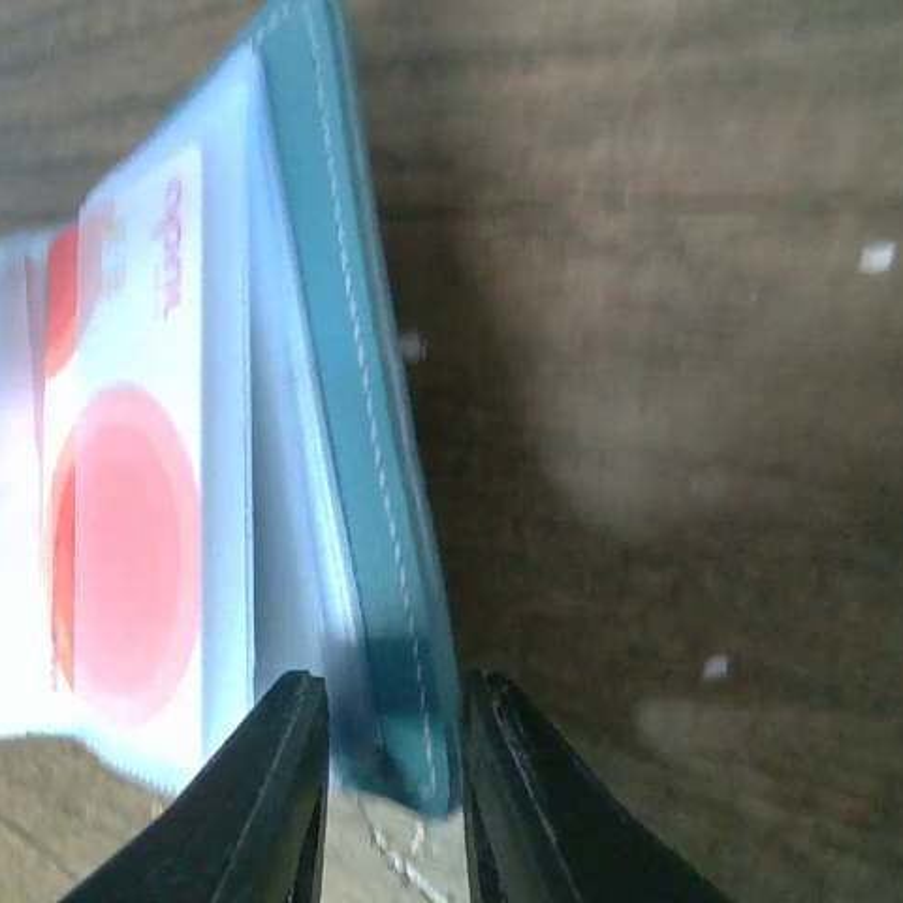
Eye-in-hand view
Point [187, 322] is 1 inch above the table.
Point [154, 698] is 1 inch above the table.
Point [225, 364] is 1 inch above the table.
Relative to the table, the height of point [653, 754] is 0 inches.
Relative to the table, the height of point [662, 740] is 0 inches.
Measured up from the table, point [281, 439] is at 1 inch.
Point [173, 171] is 1 inch above the table.
